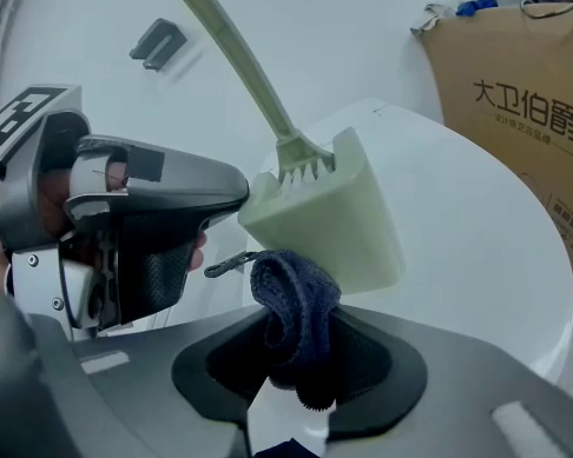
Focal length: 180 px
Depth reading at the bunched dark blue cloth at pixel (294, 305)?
It's 94 mm away.
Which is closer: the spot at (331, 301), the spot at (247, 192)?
The spot at (331, 301) is closest.
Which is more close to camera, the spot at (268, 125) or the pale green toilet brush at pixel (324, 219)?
Closer: the pale green toilet brush at pixel (324, 219)
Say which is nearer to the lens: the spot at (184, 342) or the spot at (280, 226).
That would be the spot at (184, 342).
